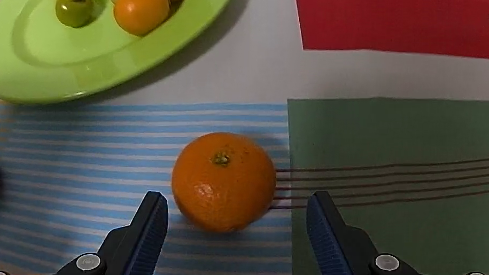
Can you estimate how wide the big orange at x=224, y=175 actually is?
A) 6.5 centimeters
B) 10.5 centimeters
C) 4.0 centimeters
D) 16.9 centimeters
Answer: C
Which object has the greater depth, the big orange at x=224, y=175 or the plate at x=28, y=60?
A) the big orange
B) the plate
Answer: B
Distance of the green fruit at x=76, y=2 from the lens?
A) 30.8 centimeters
B) 13.1 centimeters
C) 20.1 centimeters
Answer: C
